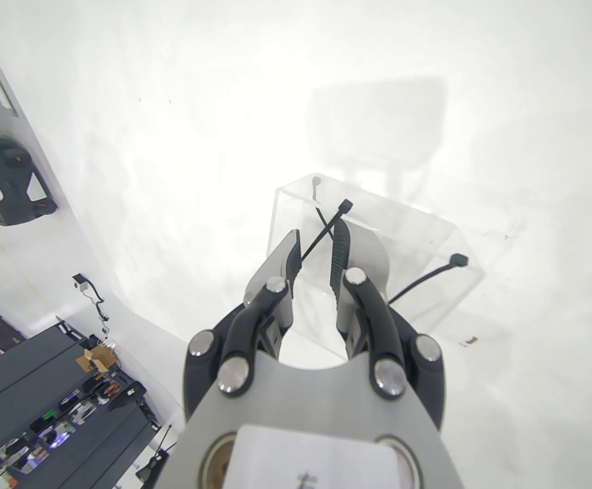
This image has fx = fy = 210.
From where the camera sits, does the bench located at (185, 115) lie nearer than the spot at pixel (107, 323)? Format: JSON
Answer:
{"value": true}
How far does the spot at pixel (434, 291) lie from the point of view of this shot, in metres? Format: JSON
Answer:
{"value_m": 0.131}
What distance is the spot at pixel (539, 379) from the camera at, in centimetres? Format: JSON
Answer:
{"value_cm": 12.7}
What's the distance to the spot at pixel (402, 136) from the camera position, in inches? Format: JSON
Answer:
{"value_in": 4.1}
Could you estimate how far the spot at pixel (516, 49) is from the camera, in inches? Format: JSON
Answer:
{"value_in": 3.1}
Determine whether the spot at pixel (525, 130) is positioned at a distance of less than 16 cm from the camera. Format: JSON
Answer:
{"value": true}
